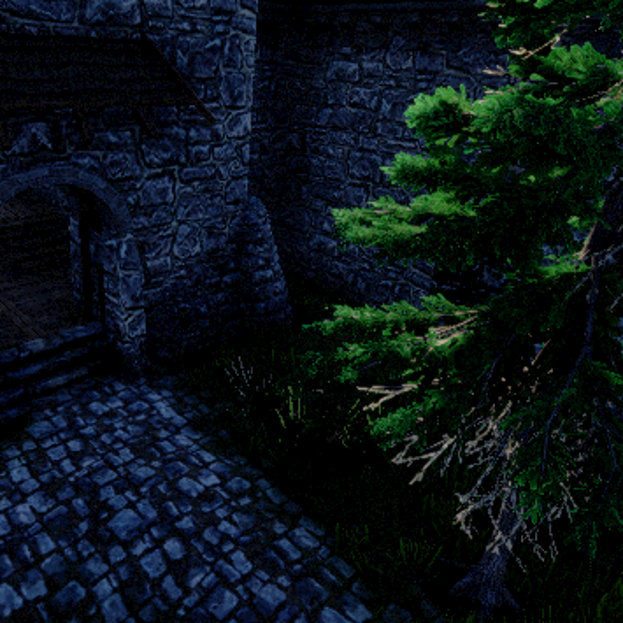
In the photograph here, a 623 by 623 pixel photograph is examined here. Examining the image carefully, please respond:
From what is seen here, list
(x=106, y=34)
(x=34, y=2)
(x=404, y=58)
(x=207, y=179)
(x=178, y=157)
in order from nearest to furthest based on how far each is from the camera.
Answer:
(x=34, y=2) < (x=106, y=34) < (x=178, y=157) < (x=207, y=179) < (x=404, y=58)

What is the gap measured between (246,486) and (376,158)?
9.82 meters

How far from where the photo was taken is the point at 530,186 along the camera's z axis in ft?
15.4

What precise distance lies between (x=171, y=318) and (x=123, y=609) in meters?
6.27

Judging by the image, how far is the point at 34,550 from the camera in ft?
23.4

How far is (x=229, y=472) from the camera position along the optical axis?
891cm

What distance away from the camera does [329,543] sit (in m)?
8.03

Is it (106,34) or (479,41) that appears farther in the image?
(479,41)

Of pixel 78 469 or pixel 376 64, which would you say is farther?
pixel 376 64

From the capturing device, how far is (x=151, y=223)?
10.8 m

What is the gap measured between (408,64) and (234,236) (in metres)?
6.15

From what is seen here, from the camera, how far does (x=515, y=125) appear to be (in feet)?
12.2

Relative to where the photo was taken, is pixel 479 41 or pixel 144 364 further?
pixel 479 41

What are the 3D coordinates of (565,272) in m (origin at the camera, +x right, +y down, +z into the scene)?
(2.22, -0.38, 5.44)

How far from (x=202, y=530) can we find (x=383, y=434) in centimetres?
420

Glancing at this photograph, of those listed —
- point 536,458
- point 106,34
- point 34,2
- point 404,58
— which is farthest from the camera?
point 404,58

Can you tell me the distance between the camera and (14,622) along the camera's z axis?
6.34 meters

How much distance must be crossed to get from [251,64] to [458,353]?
28.0ft

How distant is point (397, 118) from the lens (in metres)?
14.5

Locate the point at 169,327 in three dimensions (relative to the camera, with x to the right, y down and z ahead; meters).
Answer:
(-3.15, 0.32, 11.98)

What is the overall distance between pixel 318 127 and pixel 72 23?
29.3 ft

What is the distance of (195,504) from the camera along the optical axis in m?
8.16

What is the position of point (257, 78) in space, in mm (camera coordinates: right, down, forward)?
(-1588, -6624, 15333)
